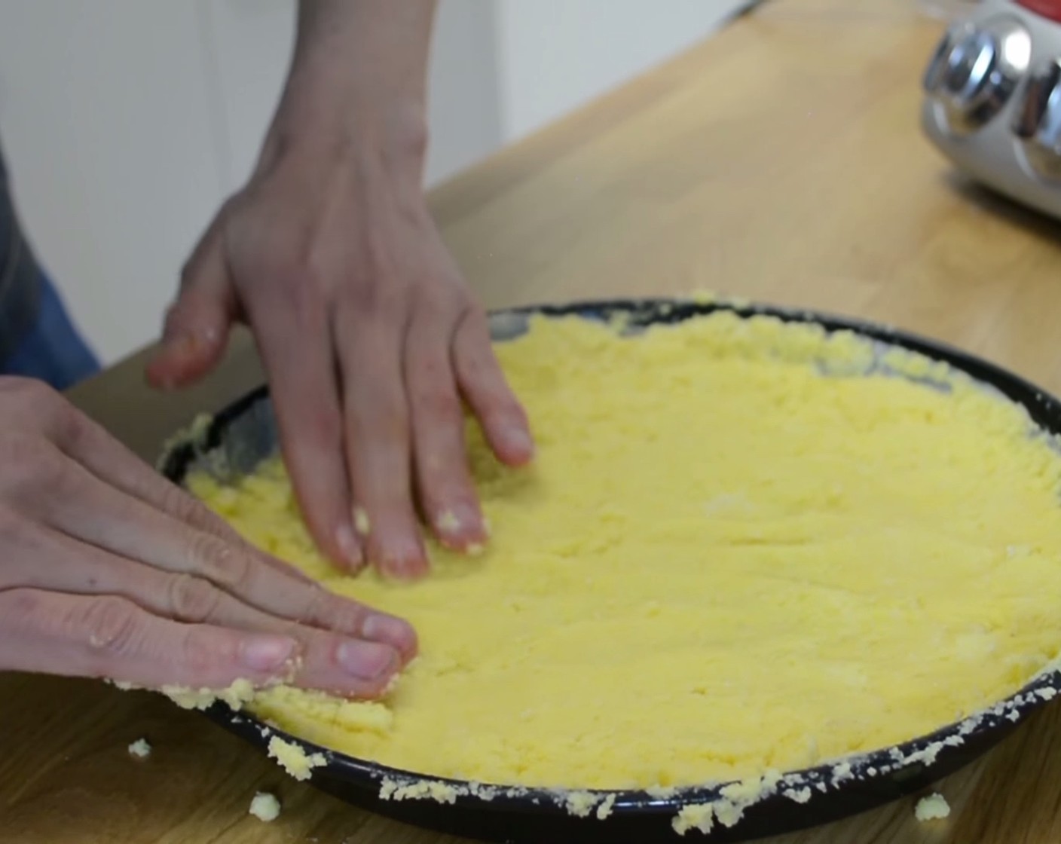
Prompt: So how far away from us is the metal knob at (977, 71) in this picture?
Response: About 75.0 cm

Prompt: Would you say pixel (1019, 469) is behind pixel (848, 210), depth-wise, from the camera's view? (yes/no)
Response: No

Prompt: If I'm looking through this camera, how far away is pixel (142, 536)?
Response: About 49.2 cm

Prompt: How far apart are the metal knob at (977, 71) and pixel (377, 213) in real space, point to point?
Response: About 27.0 cm

Prompt: Pixel (377, 213) is how far from the camera?
Response: About 62.3 cm

Prompt: Distance of pixel (1019, 469) relative to pixel (848, 210)?
Response: About 25.6 cm

